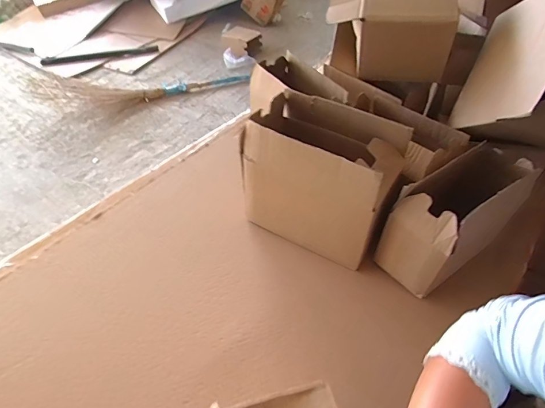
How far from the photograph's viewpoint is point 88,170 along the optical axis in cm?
192.1

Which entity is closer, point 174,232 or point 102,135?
point 174,232

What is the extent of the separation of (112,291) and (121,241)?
96 mm

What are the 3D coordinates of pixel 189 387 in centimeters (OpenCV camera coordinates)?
(-11.3, 24.9, 51.7)

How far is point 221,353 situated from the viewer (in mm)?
547

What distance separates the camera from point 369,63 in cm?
74.0

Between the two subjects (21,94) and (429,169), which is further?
(21,94)

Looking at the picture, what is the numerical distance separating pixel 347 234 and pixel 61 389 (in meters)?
0.458

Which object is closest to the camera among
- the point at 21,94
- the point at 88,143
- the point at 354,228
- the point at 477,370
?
the point at 477,370

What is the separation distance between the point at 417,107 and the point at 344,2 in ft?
0.836

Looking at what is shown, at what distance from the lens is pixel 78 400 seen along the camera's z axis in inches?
20.27

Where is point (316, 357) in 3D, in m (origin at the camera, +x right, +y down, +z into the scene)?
(0.065, 0.225, 0.548)

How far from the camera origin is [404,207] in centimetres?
53.2

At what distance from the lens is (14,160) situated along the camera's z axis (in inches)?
77.67

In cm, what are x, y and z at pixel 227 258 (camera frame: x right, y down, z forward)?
(-7.8, 9.7, 66.6)

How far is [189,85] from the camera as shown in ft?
8.109

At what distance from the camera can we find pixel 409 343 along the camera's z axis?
0.557m

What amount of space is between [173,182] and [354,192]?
40.7 centimetres

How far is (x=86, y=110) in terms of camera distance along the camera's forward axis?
2.258 metres

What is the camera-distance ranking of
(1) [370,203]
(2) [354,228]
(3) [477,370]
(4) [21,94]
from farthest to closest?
(4) [21,94] > (2) [354,228] > (1) [370,203] > (3) [477,370]

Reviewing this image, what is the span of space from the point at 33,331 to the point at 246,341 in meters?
0.311

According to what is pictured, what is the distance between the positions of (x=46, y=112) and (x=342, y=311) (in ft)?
7.724

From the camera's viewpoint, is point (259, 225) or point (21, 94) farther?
point (21, 94)
